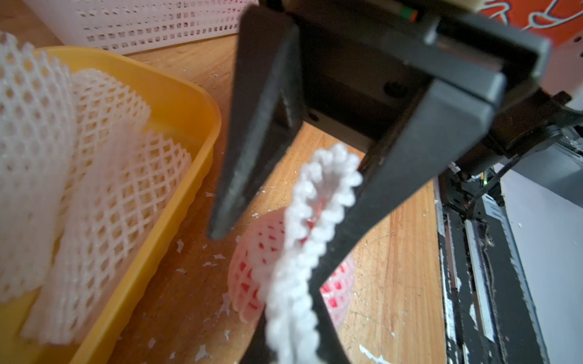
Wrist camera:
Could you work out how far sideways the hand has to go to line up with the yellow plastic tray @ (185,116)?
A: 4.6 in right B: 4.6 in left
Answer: B
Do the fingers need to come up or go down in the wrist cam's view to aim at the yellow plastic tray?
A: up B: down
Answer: A
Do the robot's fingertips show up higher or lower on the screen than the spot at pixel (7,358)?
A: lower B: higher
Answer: B
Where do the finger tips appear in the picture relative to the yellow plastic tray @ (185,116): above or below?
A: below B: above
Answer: A
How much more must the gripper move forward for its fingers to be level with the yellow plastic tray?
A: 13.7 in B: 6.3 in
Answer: B
